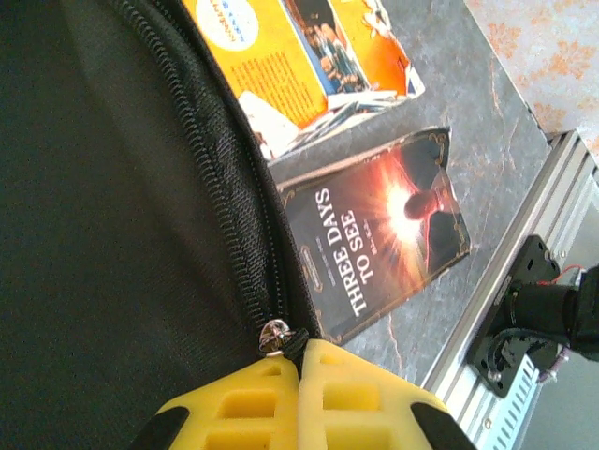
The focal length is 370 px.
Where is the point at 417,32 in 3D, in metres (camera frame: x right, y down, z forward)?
(0.138, -0.217, 0.410)

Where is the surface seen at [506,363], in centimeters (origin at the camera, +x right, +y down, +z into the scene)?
(23.4, 15.1, 40.2)

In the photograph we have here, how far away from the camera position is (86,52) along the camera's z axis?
20.1 centimetres

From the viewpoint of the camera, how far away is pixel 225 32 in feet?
0.93

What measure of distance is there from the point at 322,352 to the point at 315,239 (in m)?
0.22

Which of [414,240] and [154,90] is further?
[414,240]

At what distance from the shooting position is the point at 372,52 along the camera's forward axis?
0.35 meters

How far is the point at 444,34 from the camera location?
432mm

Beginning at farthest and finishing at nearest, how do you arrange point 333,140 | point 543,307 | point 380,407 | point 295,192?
point 543,307 > point 333,140 > point 295,192 > point 380,407

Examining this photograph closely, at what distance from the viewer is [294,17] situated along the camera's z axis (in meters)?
0.32

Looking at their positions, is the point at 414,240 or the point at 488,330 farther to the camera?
the point at 488,330

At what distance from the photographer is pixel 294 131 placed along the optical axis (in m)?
0.30

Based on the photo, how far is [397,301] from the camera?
1.119ft

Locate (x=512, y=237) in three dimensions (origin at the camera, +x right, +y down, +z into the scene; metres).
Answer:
(0.269, 0.015, 0.452)

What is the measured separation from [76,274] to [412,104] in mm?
349

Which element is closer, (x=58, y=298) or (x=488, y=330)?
(x=58, y=298)

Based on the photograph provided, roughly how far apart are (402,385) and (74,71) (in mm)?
226

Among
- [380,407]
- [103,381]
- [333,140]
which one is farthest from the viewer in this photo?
[333,140]

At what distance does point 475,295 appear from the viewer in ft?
1.33

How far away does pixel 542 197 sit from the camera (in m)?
0.49

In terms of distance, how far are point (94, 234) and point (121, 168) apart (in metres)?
0.04

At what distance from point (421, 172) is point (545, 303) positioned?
195mm

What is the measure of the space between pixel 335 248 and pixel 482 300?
0.21m
